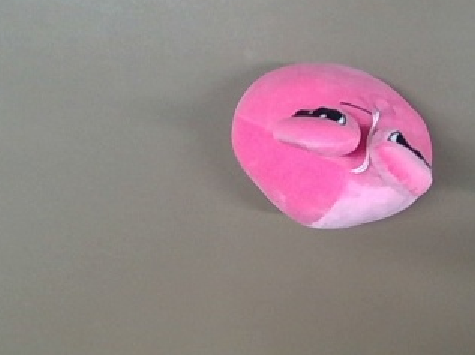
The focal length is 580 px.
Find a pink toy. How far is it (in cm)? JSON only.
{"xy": [336, 149], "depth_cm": 42.3}
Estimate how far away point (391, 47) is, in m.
0.59
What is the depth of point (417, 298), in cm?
65.3
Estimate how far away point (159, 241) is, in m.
0.65
